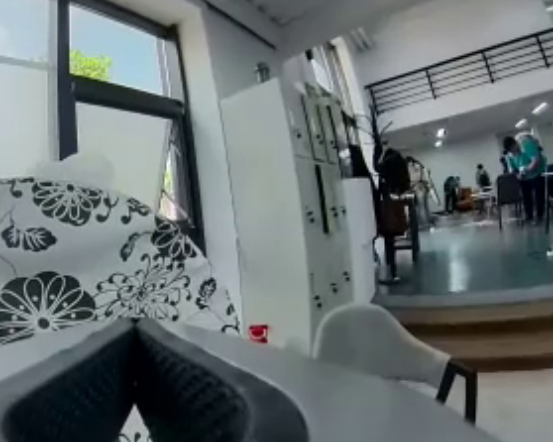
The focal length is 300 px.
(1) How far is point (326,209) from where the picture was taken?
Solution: approximately 1879 millimeters
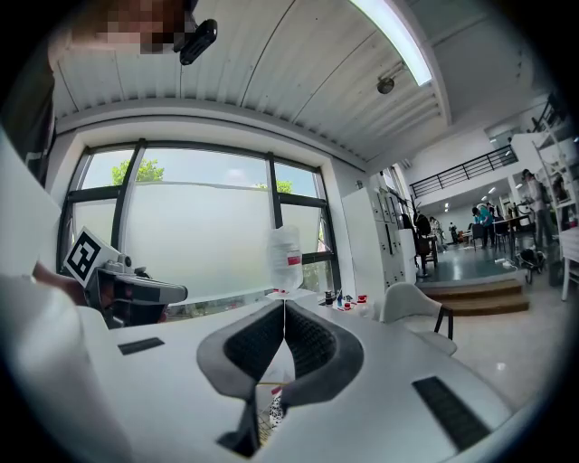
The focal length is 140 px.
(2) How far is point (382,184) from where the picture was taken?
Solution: approximately 3017 millimeters
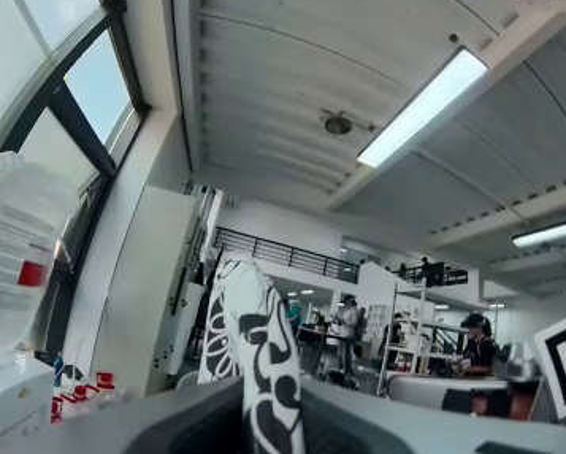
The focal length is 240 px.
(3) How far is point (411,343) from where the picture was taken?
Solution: approximately 2995 millimeters
